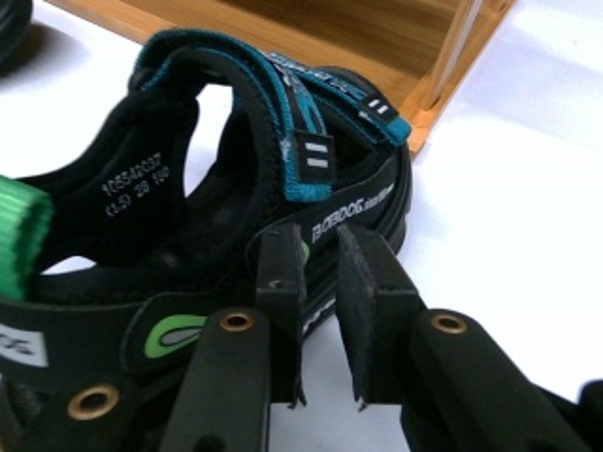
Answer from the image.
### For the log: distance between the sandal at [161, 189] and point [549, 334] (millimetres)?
156 millimetres

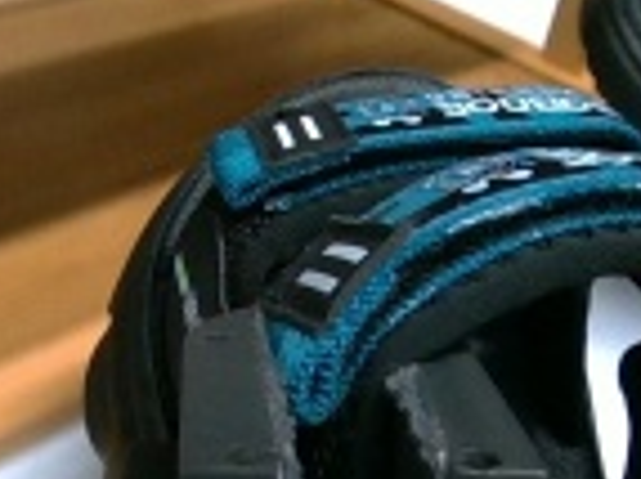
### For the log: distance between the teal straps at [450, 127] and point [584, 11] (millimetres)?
147 millimetres

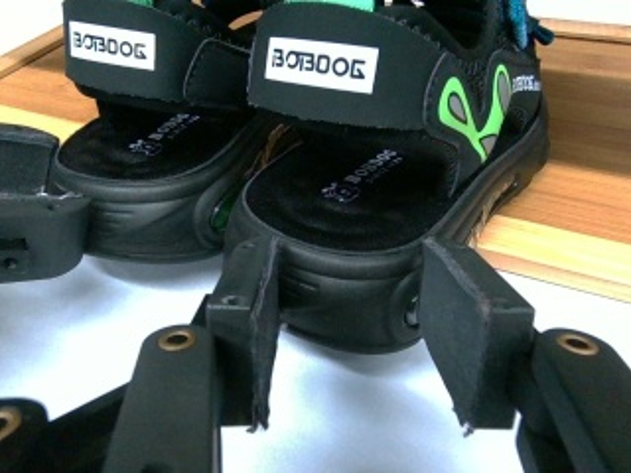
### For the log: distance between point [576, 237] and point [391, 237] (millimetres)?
101 millimetres

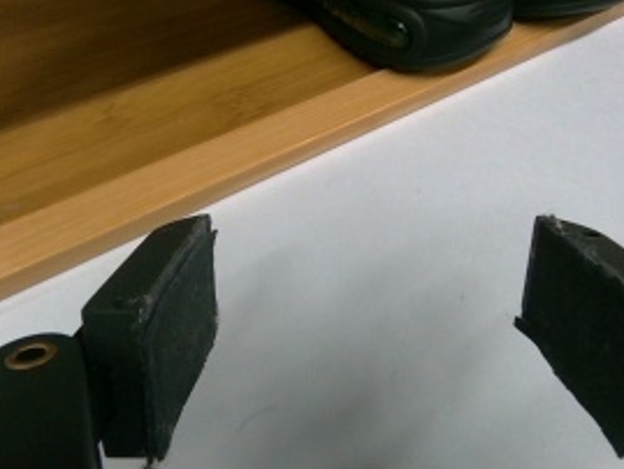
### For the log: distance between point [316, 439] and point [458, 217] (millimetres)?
90 millimetres

